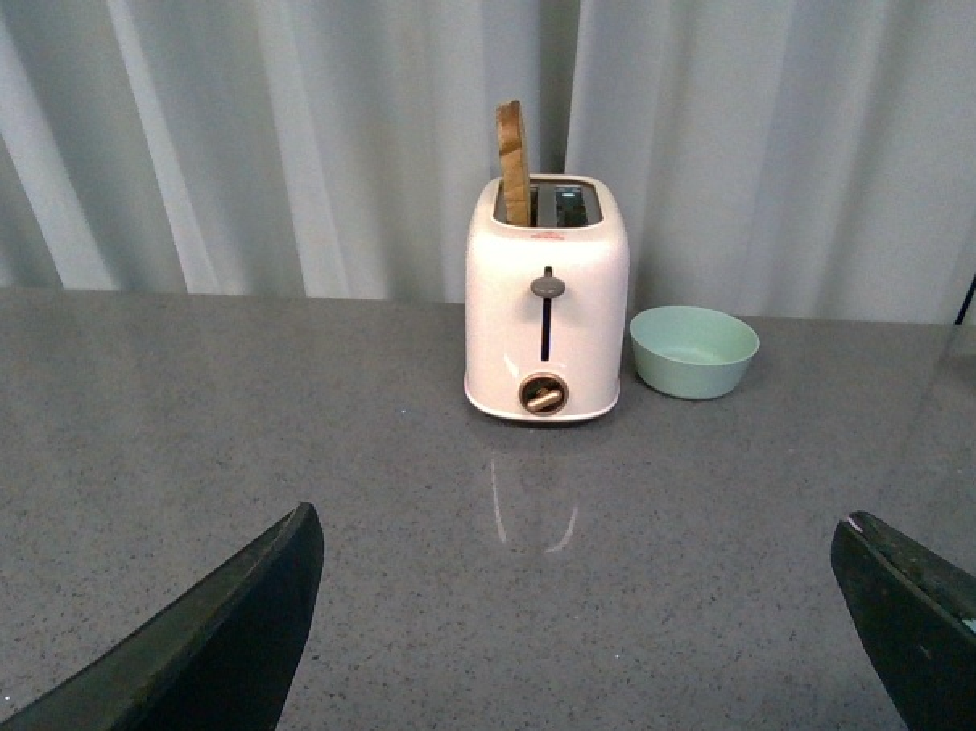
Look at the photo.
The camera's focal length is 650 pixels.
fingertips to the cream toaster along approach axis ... 35.3 cm
